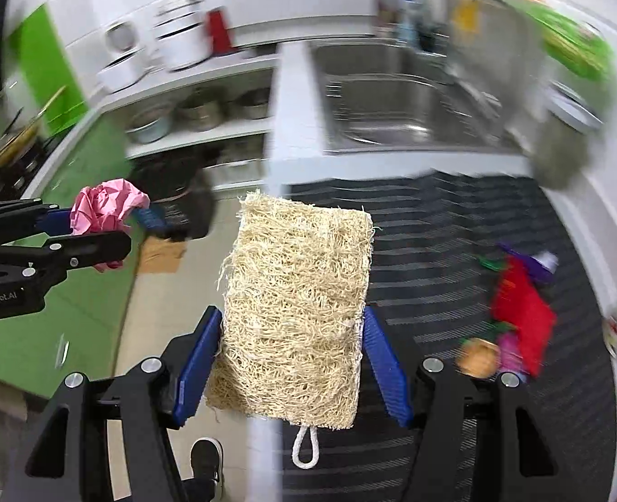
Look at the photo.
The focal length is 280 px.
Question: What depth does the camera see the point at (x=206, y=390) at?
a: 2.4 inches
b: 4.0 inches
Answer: b

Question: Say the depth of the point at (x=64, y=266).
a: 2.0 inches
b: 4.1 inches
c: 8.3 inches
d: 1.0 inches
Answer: b

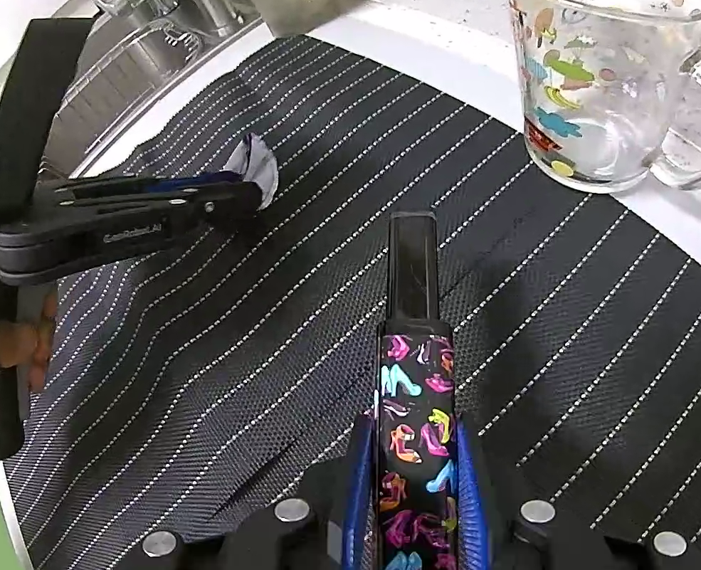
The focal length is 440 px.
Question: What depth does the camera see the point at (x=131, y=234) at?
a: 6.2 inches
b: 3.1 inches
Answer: a

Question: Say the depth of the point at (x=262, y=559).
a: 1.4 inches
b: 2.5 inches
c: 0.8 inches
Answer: b

